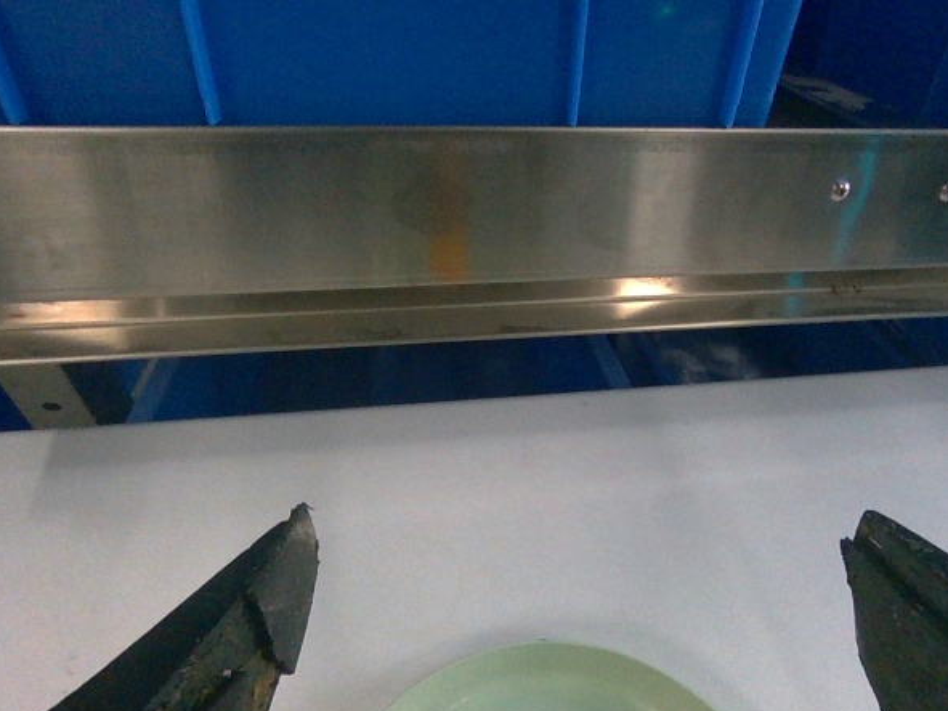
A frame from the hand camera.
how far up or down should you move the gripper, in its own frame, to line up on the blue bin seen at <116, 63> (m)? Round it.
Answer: up 0.06 metres
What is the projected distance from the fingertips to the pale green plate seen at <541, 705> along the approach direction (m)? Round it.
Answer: 0.09 metres
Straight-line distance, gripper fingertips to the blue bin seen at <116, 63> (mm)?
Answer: 233 millimetres
